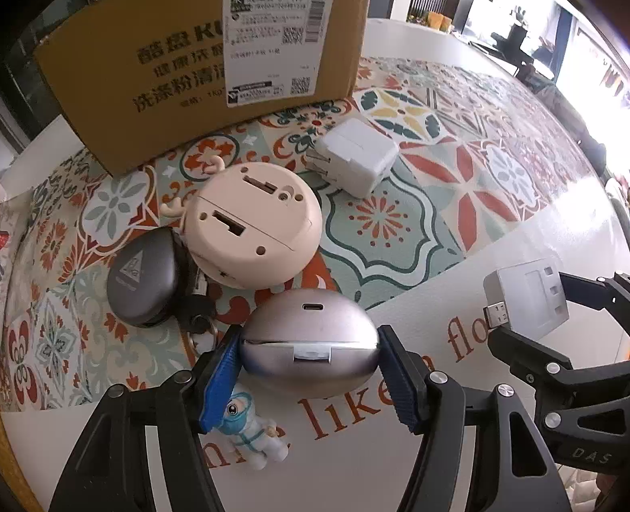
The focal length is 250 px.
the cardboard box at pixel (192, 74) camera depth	11.9 centimeters.
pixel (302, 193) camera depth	12.2 centimeters.
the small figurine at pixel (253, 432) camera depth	9.0 centimeters.
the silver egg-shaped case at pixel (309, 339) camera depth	9.3 centimeters.
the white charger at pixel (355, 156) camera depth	13.8 centimeters.
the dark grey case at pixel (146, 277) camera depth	10.6 centimeters.
